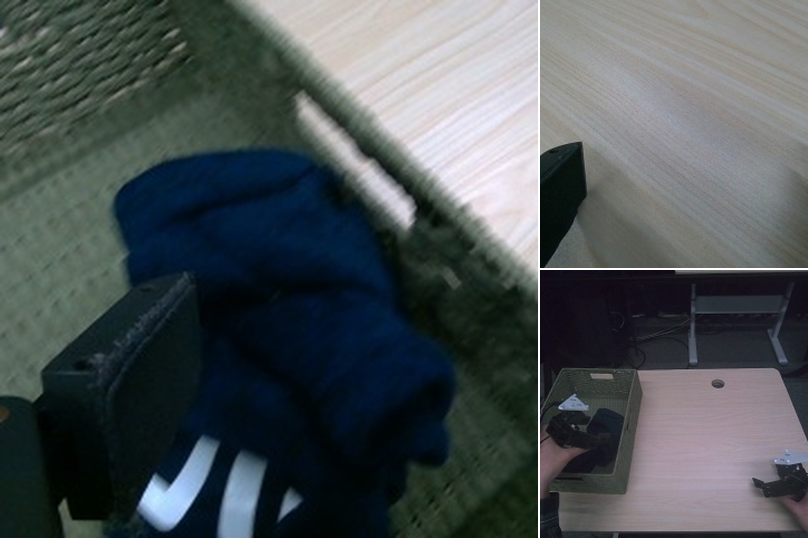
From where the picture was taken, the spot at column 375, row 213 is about 21 centimetres away.
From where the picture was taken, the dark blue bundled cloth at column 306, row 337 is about 16 centimetres away.
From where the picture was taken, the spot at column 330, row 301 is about 17 centimetres away.
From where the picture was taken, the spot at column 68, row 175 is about 33 centimetres away.
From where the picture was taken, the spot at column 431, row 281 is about 20 centimetres away.
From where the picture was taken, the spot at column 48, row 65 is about 31 centimetres away.
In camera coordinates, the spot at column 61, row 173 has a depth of 33 centimetres.
